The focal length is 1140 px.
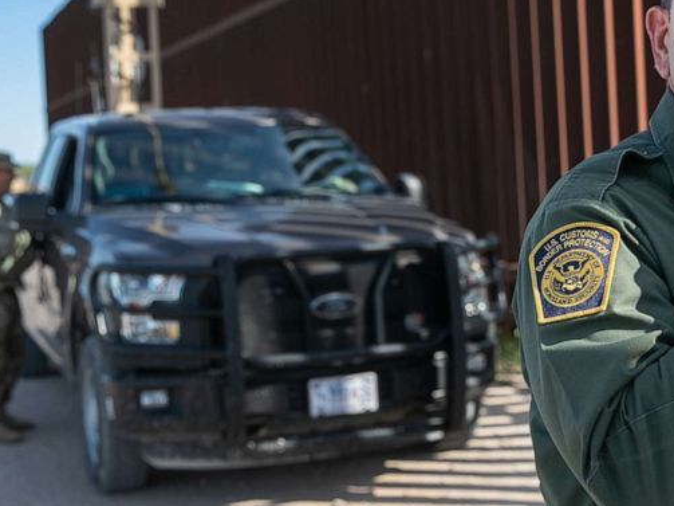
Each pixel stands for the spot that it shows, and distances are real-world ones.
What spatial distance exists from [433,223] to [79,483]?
7.46ft

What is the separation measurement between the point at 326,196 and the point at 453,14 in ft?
10.7

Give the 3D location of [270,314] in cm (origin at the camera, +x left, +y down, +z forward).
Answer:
(31, 28, 522)

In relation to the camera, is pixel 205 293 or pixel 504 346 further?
pixel 504 346

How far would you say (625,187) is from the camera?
1.51 meters

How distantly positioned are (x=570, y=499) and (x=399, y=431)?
3931 mm

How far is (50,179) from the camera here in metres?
7.42

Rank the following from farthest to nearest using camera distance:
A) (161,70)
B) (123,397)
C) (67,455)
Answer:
(161,70) > (67,455) > (123,397)

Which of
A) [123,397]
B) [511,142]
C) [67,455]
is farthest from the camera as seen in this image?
[511,142]

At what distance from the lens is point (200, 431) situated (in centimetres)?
508

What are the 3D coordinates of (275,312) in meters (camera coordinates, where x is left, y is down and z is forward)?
(0.28, 0.27, 5.23)

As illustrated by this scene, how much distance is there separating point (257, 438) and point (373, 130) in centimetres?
621

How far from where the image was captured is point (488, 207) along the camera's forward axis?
897cm

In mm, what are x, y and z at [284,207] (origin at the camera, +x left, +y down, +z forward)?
(283, -247, 6177)

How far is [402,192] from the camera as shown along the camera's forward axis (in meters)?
6.88

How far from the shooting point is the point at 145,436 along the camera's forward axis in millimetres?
5130

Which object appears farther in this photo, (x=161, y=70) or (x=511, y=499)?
(x=161, y=70)

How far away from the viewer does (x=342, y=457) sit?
601 centimetres

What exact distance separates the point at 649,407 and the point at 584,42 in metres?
6.52

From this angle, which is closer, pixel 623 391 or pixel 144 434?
pixel 623 391

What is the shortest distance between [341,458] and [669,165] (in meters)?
4.83

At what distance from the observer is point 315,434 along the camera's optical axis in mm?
5251

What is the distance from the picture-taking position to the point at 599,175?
151cm
